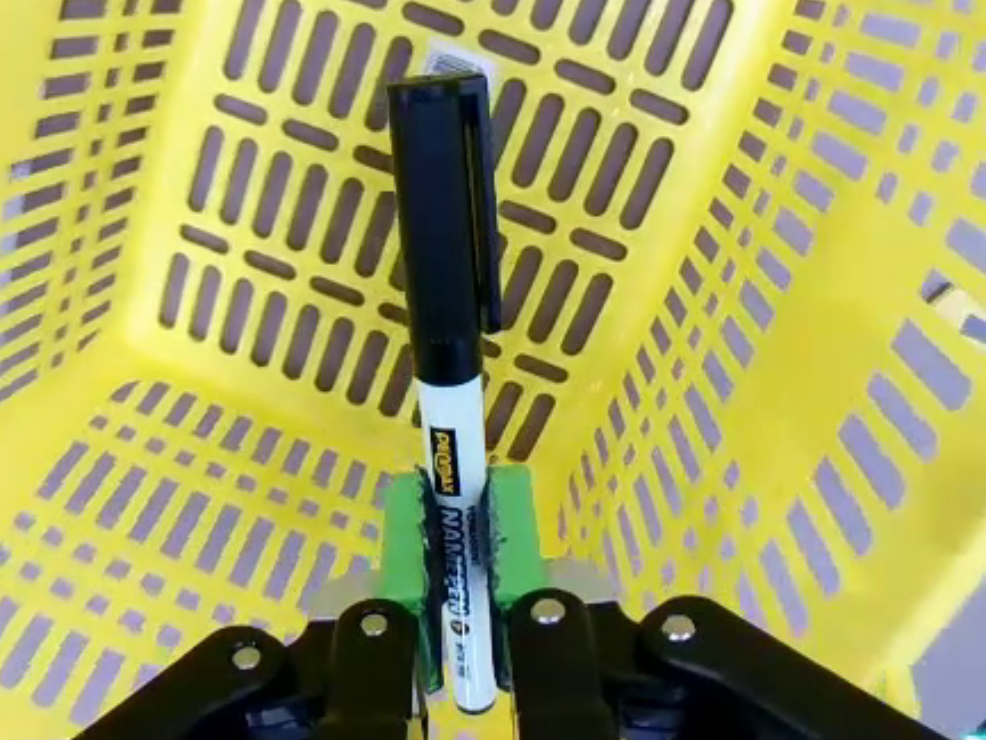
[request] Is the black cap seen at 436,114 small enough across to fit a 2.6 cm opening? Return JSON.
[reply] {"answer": true}
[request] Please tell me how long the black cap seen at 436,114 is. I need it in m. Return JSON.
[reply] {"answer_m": 0.048}
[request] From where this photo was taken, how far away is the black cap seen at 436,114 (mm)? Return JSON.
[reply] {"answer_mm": 116}
